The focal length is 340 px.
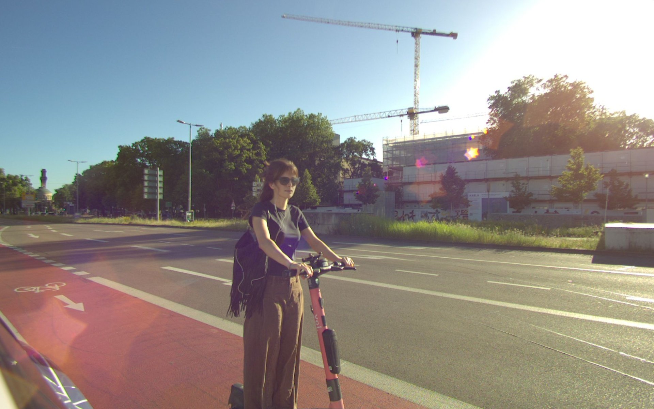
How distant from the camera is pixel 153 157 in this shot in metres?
74.4

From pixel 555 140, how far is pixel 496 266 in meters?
56.2

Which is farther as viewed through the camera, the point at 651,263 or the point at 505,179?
the point at 505,179

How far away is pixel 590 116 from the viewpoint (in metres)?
45.7

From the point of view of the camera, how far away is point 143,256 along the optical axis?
11.1 meters

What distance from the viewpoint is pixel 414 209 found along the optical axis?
53.0 m

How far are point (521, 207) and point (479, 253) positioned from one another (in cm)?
3487

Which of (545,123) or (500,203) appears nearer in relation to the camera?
(500,203)

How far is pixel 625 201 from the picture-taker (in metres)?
35.3

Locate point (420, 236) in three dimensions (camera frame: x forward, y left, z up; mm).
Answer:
(13523, -3907, -1268)

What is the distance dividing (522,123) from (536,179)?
485 inches

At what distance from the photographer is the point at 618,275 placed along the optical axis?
6.85 meters

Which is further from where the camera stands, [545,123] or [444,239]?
[545,123]

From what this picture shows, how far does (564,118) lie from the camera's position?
49.8m

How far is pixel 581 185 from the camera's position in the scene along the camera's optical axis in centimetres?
2391

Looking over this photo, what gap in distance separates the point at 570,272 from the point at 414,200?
1849 inches

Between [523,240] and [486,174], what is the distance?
127ft

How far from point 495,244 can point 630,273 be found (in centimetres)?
468

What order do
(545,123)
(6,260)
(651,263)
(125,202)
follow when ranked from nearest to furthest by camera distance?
(651,263) → (6,260) → (545,123) → (125,202)

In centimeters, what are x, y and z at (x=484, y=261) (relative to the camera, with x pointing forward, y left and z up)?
(859, -410, -144)

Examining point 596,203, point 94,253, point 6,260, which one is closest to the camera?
point 6,260

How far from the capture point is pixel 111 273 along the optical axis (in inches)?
318

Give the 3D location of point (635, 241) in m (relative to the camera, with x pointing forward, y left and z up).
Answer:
(9.55, -8.80, -1.04)
